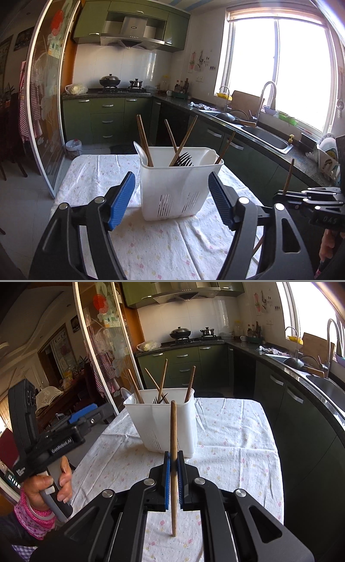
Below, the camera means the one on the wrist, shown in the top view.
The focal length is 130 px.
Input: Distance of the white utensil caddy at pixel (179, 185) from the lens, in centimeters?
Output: ~21.3 centimeters
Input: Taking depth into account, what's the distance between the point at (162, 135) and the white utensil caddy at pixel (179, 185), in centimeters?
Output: ~143.2 centimeters
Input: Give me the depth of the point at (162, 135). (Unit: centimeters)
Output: ~163.2 centimeters
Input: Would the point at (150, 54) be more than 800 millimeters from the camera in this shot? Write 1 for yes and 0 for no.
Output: 1
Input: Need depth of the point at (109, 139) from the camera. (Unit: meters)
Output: ~1.782 meters
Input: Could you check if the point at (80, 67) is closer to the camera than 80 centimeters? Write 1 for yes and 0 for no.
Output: 0
